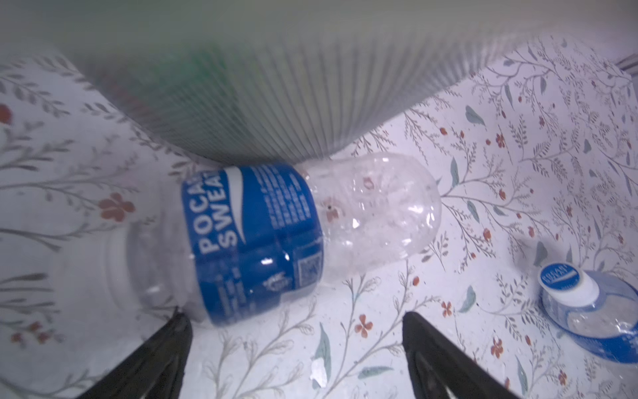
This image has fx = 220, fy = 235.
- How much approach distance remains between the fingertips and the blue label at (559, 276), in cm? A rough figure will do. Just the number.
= 8
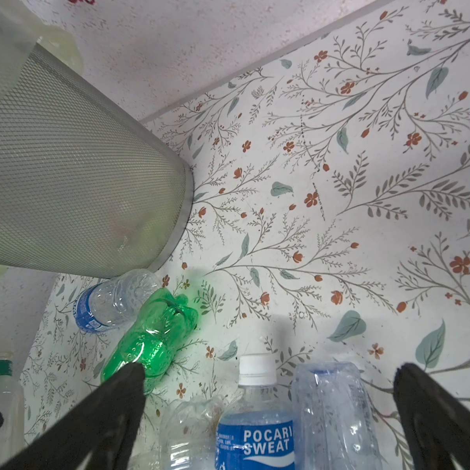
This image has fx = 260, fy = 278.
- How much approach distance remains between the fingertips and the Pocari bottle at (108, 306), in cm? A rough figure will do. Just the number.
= 20
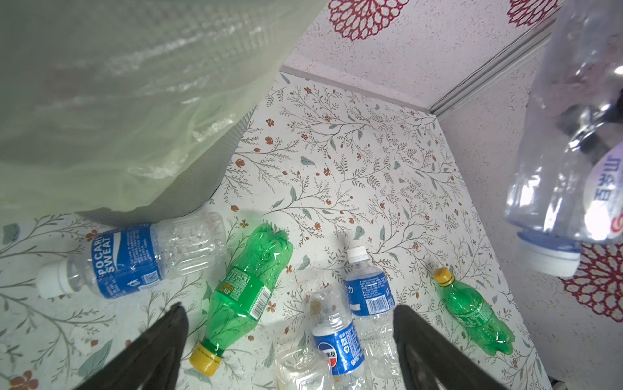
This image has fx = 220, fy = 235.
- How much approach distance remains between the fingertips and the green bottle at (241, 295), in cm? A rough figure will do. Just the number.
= 10
